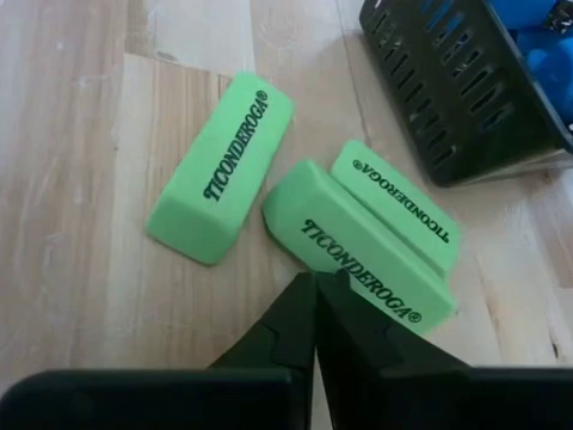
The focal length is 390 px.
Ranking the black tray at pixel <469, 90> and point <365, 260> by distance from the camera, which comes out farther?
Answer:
The black tray at pixel <469, 90>, by depth.
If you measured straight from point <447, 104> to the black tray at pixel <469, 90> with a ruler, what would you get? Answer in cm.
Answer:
I get 1.1 cm.
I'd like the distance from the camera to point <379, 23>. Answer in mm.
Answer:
Point <379, 23> sits about 182 mm away.
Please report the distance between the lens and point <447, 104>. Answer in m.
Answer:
Looks like 0.158 m.
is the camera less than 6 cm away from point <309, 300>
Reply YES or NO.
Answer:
NO
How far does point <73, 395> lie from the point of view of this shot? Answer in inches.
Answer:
Its depth is about 1.4 in.
